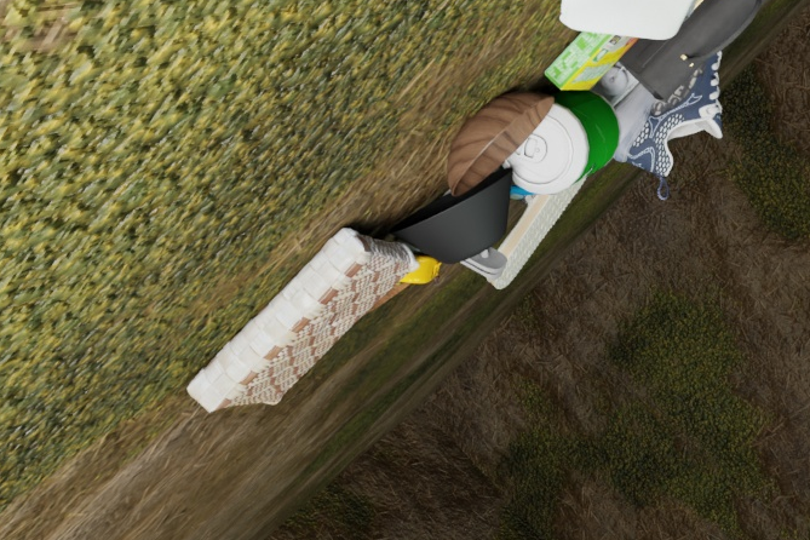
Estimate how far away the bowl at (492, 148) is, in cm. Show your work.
Opposite edges: (545, 93), (452, 193)
Actual span ~ 11.6 cm
Span in the image = sqrt((545 - 452)**2 + (193 - 93)**2) = 137 px
Focal length ~ 1110 px
Distance = focal length * actual span / span in the image = 1110 * 11.6 / 137 = 94.0 cm
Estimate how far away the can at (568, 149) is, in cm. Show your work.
Opposite edges: (596, 94), (516, 196)
Actual span ~ 12.6 cm
Span in the image = sqrt((596 - 516)**2 + (196 - 94)**2) = 130 px
Distance = focal length * actual span / span in the image = 1110 * 12.6 / 130 = 107.6 cm
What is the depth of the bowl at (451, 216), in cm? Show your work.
Opposite edges: (390, 233), (511, 175)
Actual span ~ 12.0 cm
Span in the image = sqrt((511 - 390)**2 + (233 - 175)**2) = 134 px
Distance = focal length * actual span / span in the image = 1110 * 12.0 / 134 = 99.4 cm
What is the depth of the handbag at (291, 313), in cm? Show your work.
Opposite edges: (211, 411), (386, 240)
Actual span ~ 20.2 cm
Span in the image = sqrt((386 - 211)**2 + (411 - 240)**2) = 245 px
Distance = focal length * actual span / span in the image = 1110 * 20.2 / 245 = 91.5 cm
